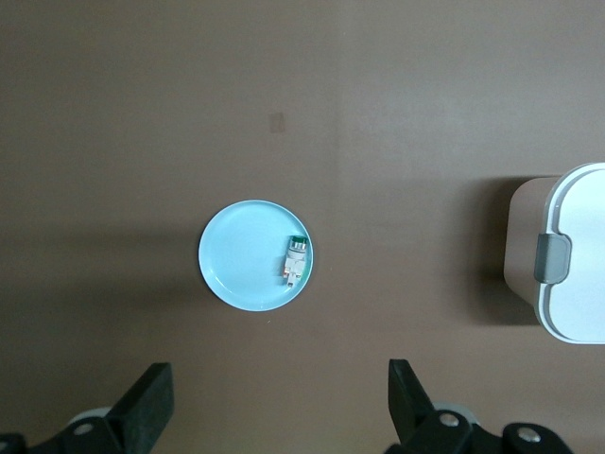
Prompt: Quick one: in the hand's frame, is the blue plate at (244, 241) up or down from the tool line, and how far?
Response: up: 0.7 centimeters

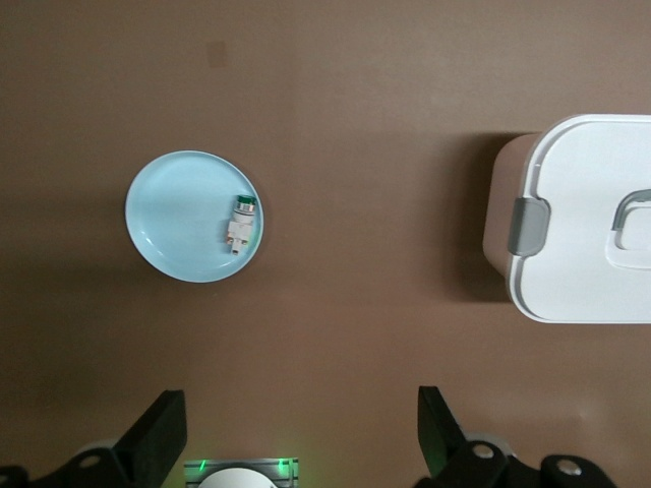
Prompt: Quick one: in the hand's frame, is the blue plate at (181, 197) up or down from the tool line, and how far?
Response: up: 9.9 centimeters

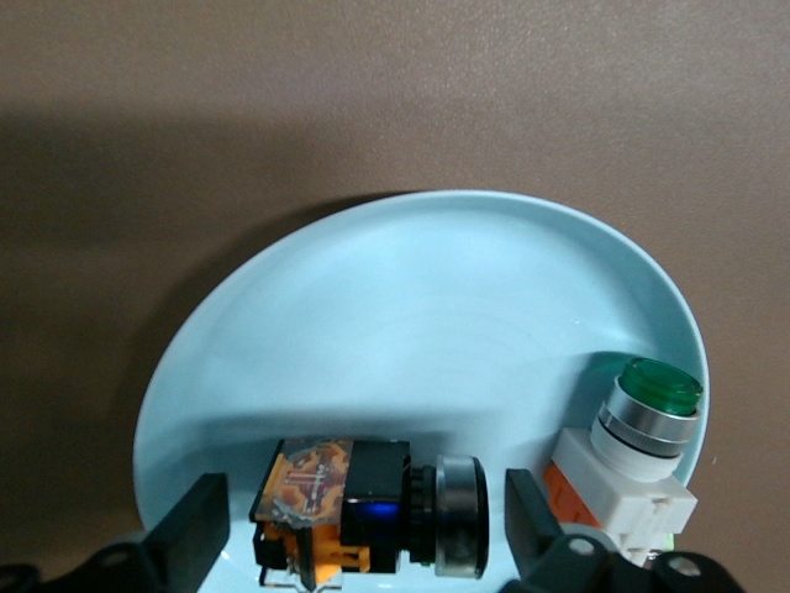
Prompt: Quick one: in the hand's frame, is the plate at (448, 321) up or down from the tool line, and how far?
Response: up: 5.7 centimeters

